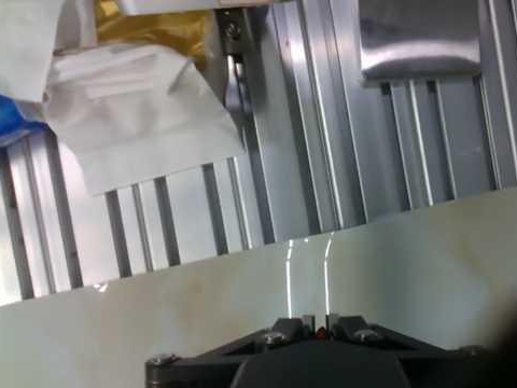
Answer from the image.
Input: How far does the camera sit from the white tissue @ (137, 114)?
[A] 75.1 centimeters
[B] 36.8 centimeters
Output: [B] 36.8 centimeters
Input: What does the white tissue @ (137, 114) measure across?
[A] 1.2 centimeters
[B] 5.6 centimeters
[C] 2.6 centimeters
[D] 12.2 centimeters
Output: [D] 12.2 centimeters
Input: How far back from the lens is the white paper @ (17, 21)?
[A] 33.3 centimeters
[B] 64.3 centimeters
Output: [A] 33.3 centimeters
